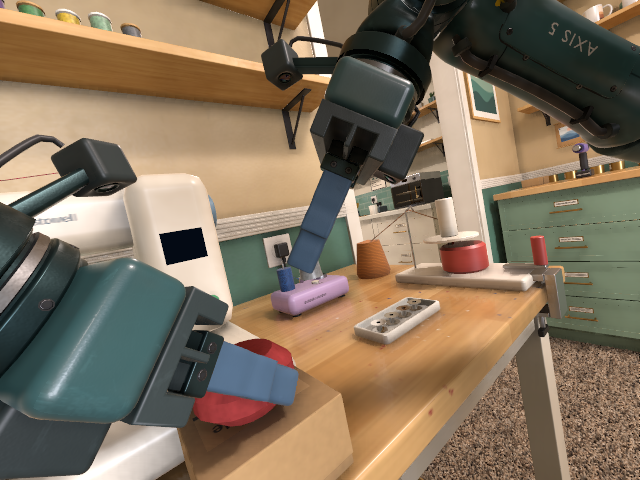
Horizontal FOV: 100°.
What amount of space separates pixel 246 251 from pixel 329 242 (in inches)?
11.19

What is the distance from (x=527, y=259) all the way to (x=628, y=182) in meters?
0.534

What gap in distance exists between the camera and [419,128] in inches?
100.02

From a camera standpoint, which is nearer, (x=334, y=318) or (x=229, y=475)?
(x=229, y=475)

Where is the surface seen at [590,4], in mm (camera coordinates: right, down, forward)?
(1588, -1383, 1577)

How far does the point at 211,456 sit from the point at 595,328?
192.3cm

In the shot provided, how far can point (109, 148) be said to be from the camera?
146 mm

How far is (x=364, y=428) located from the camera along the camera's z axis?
210mm

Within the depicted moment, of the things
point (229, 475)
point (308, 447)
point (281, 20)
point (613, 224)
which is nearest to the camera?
point (229, 475)

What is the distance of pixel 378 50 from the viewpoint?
16.7cm

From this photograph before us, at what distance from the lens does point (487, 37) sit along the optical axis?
0.184 metres

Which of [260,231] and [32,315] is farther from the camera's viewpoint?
[260,231]

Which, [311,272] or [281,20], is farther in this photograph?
[281,20]

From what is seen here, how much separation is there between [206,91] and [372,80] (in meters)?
0.626

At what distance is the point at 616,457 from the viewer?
0.857m

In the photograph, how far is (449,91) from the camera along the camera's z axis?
1.536 metres

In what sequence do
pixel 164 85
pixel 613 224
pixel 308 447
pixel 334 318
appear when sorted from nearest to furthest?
pixel 308 447 < pixel 334 318 < pixel 164 85 < pixel 613 224

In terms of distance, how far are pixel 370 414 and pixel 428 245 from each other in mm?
2010

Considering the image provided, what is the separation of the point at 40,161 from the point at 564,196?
1.953m

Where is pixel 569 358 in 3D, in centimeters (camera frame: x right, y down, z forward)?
(126.4, 60.0, 136.1)

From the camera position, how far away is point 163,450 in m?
0.194

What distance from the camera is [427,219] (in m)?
2.031

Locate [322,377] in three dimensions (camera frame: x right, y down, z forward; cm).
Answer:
(0.3, 14.9, 29.0)
